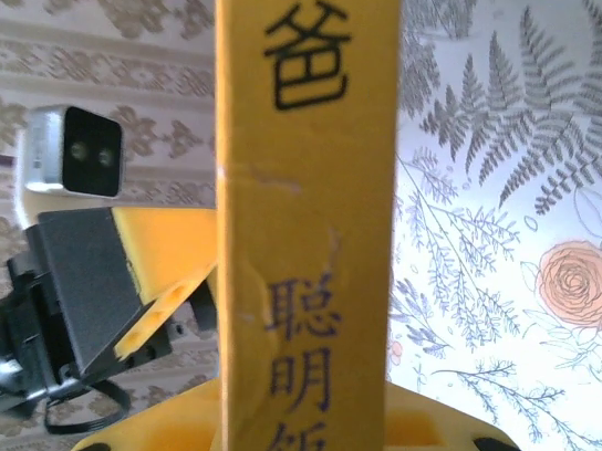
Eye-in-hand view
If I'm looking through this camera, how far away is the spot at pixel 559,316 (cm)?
~21 centimeters.
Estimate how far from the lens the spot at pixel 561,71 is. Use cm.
~21 centimeters.
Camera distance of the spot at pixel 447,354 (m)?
~0.27 meters.
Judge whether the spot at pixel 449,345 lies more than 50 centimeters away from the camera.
No.
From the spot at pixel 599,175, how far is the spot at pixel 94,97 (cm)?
~47 centimeters.
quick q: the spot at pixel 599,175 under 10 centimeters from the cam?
No.
